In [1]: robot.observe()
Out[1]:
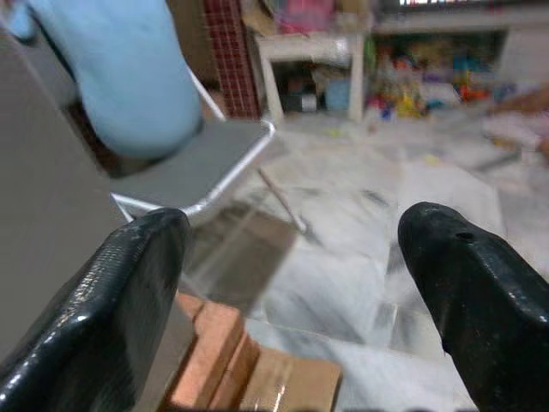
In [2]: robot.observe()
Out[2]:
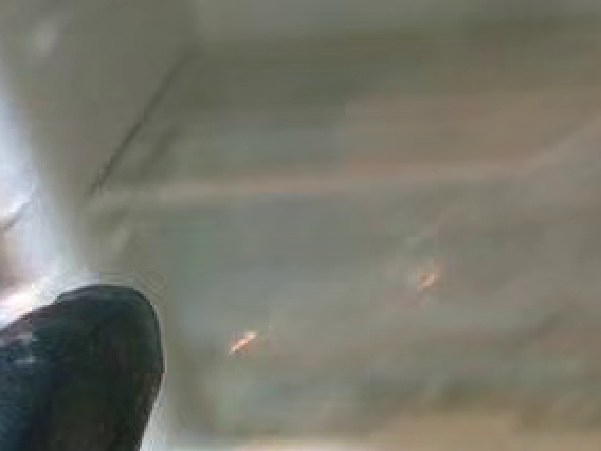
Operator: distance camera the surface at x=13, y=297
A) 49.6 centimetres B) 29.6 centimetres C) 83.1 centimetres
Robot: A
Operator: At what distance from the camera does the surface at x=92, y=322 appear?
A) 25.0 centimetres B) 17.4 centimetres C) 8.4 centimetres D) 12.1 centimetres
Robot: C
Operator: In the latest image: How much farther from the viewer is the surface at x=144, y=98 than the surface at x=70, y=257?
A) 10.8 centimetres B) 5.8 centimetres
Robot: A
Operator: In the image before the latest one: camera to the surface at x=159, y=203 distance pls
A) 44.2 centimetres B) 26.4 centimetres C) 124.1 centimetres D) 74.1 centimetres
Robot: D
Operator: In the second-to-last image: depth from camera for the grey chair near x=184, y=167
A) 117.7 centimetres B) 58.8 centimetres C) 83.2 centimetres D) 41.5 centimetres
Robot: C
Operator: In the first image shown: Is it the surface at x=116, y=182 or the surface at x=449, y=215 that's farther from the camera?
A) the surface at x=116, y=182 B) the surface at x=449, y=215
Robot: A
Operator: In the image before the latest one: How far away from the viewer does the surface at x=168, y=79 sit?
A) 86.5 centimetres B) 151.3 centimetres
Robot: A
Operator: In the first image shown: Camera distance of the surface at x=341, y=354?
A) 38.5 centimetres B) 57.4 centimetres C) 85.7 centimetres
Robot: C
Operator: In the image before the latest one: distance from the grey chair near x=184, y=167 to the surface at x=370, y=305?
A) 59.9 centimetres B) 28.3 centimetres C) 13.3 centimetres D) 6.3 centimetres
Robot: A
